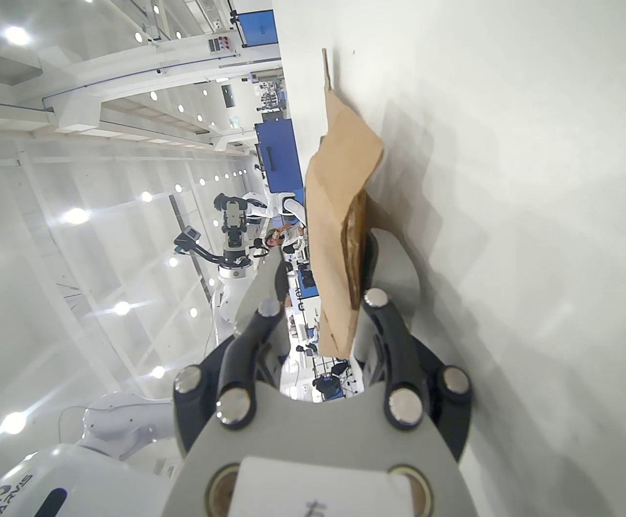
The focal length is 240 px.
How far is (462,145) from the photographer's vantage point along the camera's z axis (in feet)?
0.19

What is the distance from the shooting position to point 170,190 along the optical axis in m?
5.37

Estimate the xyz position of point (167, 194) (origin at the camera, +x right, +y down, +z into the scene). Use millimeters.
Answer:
(-3435, -1234, 5229)

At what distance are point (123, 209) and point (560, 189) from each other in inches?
217.69

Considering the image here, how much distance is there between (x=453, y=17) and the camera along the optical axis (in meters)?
0.05

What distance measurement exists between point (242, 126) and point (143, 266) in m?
4.15

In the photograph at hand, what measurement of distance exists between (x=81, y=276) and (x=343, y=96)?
4861 mm

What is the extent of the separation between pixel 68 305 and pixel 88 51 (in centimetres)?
379.6

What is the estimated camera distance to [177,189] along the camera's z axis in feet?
18.12

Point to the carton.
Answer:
[337,196]

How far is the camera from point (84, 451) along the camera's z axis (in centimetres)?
34.3

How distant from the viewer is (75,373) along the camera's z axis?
298.1cm

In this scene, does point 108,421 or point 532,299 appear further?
point 108,421

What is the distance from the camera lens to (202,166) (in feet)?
20.27

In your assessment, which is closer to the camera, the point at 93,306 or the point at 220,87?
the point at 93,306

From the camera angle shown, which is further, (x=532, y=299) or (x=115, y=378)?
(x=115, y=378)

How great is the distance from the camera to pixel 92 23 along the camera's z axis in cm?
313.8

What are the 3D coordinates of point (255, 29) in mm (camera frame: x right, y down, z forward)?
(-1112, -3918, 3980)
